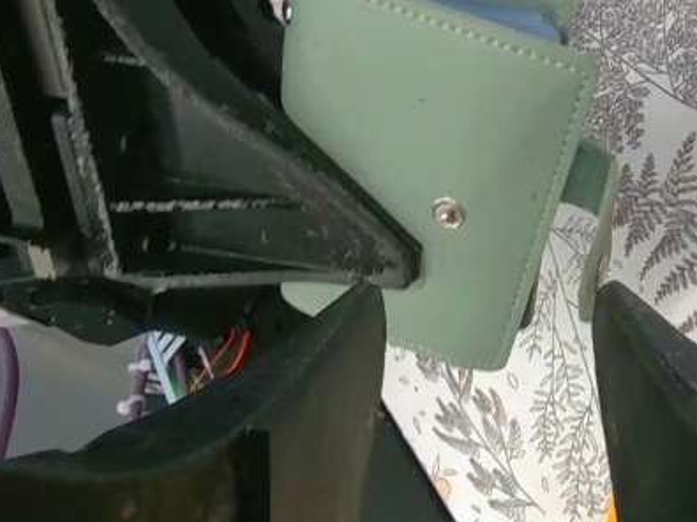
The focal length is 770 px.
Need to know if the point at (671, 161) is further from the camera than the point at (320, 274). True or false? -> True
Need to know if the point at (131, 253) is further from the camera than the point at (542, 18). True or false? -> True
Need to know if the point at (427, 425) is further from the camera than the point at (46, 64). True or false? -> True
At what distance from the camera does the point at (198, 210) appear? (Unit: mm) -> 219
